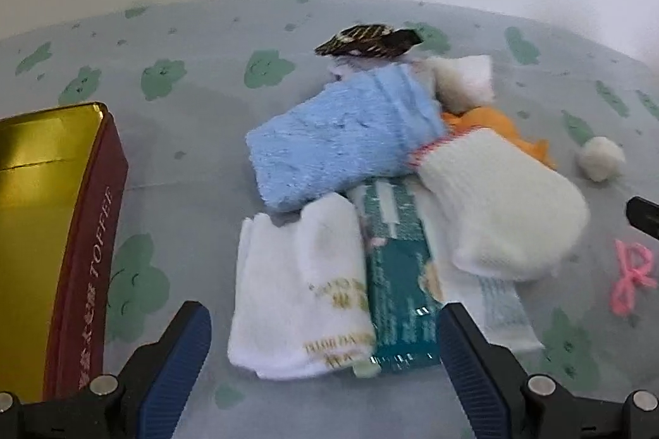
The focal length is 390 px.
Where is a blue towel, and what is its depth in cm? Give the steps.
Pixel: (343, 144)
Edge pixels: (252, 166), (438, 103)
Span in the image = sqrt((438 - 252)**2 + (166 - 103)**2) = 196 px
True span ~ 11.6 cm
Depth = focal length * true span / span in the image = 390 * 11.6 / 196 = 23.1 cm
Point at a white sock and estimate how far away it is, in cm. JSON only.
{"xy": [505, 206], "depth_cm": 17.5}
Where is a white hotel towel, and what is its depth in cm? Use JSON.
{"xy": [300, 301], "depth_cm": 16.9}
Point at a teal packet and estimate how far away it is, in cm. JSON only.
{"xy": [401, 293], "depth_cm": 17.2}
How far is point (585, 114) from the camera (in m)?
0.347
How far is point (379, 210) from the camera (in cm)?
20.4
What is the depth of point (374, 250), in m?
0.189
